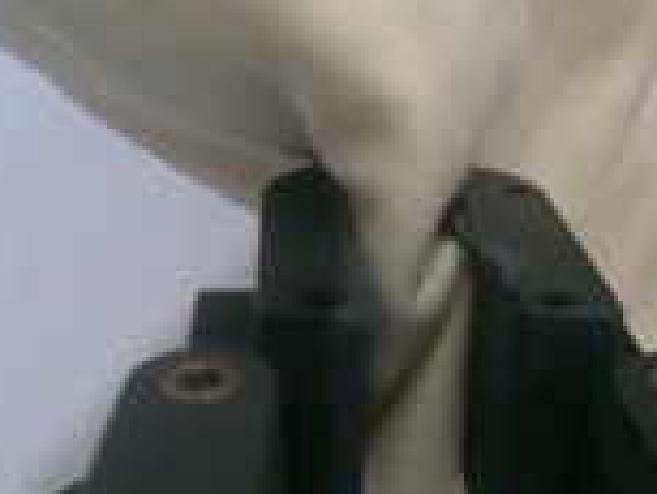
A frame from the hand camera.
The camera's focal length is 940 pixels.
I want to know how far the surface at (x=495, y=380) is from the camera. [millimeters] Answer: 89 mm
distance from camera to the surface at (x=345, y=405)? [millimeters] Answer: 85 mm
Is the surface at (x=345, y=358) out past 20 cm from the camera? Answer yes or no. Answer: no
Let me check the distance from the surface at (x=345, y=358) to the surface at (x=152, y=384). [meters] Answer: 0.017 m
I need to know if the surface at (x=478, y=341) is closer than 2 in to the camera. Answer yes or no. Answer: no
